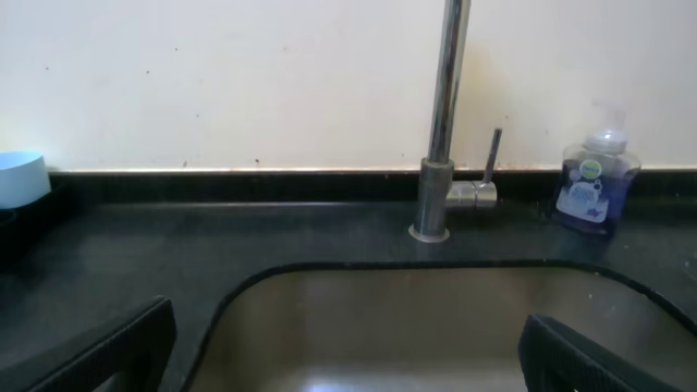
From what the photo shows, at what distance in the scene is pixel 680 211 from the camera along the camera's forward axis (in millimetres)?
498

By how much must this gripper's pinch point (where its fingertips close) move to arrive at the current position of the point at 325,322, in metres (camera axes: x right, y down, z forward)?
(-0.026, 0.108, 0.314)

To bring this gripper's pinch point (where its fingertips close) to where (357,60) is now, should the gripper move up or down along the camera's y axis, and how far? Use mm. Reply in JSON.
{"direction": "up", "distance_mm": 208}

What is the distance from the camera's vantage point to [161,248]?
1.366 ft

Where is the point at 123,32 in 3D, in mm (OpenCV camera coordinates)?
(-266, -199, 420)

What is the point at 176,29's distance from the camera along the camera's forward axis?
1.383ft

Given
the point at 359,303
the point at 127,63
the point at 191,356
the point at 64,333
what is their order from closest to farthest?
the point at 191,356
the point at 64,333
the point at 359,303
the point at 127,63

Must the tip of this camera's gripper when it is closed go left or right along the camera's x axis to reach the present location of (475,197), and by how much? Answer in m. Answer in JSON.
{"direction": "right", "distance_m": 0.147}

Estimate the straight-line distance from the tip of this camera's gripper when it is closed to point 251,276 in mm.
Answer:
291

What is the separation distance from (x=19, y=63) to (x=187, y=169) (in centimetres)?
22.5

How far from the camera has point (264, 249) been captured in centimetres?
41.4

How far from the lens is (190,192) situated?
1.626 feet

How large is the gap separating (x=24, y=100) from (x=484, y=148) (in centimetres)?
60.7

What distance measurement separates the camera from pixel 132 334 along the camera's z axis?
0.079 metres

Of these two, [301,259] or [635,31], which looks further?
[635,31]

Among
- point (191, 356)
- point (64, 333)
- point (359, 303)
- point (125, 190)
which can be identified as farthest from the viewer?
point (125, 190)

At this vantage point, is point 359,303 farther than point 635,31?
No

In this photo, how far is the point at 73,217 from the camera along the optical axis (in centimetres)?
47.6

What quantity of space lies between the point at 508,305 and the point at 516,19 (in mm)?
348

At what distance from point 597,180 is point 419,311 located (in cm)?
26.6

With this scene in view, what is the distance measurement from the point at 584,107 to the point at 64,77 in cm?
67.8

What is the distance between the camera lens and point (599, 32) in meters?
0.446

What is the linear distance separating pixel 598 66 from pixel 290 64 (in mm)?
401

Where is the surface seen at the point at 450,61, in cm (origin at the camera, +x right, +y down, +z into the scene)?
(10.2, -13.7, 35.2)

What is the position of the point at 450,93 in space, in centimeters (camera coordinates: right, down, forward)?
(10.6, -10.9, 36.6)

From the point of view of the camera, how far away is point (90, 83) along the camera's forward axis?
0.442 m

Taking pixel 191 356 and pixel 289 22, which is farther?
pixel 289 22
